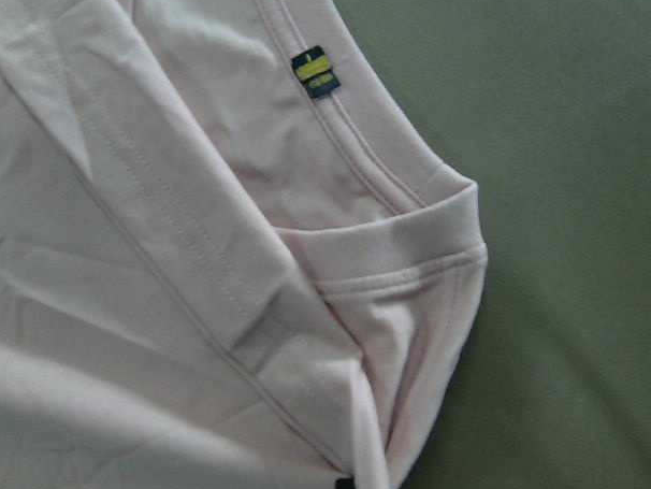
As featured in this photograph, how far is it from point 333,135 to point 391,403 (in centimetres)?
9.2

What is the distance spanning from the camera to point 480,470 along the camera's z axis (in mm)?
161

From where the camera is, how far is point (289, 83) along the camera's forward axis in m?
0.175

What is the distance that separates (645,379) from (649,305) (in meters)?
0.024

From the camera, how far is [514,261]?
6.53 inches

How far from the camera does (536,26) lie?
17.2cm

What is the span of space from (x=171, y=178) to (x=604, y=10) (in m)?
0.161

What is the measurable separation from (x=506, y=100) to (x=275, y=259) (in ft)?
0.316

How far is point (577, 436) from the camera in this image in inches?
6.30

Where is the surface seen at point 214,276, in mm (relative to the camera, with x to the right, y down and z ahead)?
(-38, 11, 170)

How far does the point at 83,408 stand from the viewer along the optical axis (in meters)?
0.167

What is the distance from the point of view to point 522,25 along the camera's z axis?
17.2 cm

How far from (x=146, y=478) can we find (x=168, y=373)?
34 mm

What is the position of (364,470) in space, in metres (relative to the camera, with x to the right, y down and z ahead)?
(0.012, 0.071, 0.156)

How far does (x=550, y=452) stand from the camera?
0.160 metres

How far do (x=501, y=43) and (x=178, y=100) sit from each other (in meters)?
0.115

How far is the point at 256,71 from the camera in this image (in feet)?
0.577

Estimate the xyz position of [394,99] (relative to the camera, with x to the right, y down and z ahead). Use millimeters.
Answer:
(24, -51, 173)
